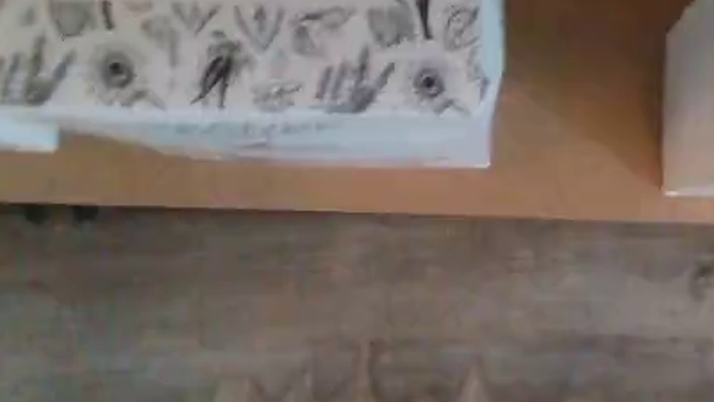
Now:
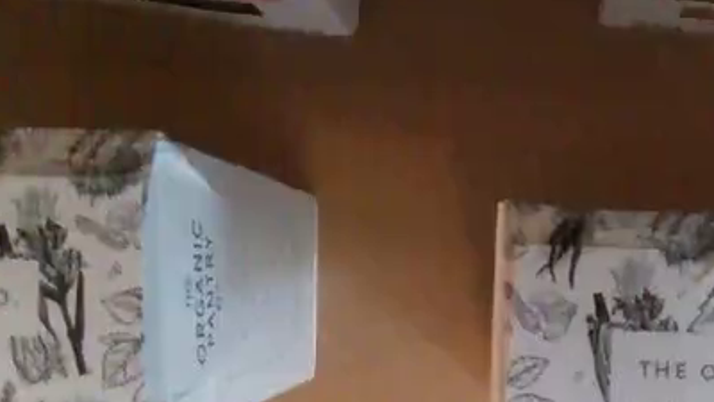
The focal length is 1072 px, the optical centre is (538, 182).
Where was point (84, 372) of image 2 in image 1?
[429, 37]
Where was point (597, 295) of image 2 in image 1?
out of view
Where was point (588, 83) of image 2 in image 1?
out of view
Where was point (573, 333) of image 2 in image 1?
out of view
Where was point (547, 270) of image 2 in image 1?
out of view
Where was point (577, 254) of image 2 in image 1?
out of view
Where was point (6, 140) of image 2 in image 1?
out of view
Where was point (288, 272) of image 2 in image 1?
hidden
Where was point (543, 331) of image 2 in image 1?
out of view
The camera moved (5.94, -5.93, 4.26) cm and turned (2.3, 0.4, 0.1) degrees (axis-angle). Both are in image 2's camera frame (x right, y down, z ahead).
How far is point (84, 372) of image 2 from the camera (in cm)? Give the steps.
Match in image 1: (429, 37)
Lens distortion: small
With the camera's turn undone = (429, 37) rotated by (-2.3, -0.4, -0.1) degrees = (422, 81)
Shift in x = 422 - 84 = 338 px
Pixels from centre = 422 - 538 = -116 px
Depth = (focal length · move right - pixels from centre · move ahead) / shift = (1072 · 5.94 - (-116) · 4.26) / 338 = (6367.68 - (-494.16)) / 338 = 6861.84 / 338 = 20.3 cm
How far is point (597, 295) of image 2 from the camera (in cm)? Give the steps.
Match in image 1: out of view, so can't triangulate
Estimated depth ≈ 20.7 cm
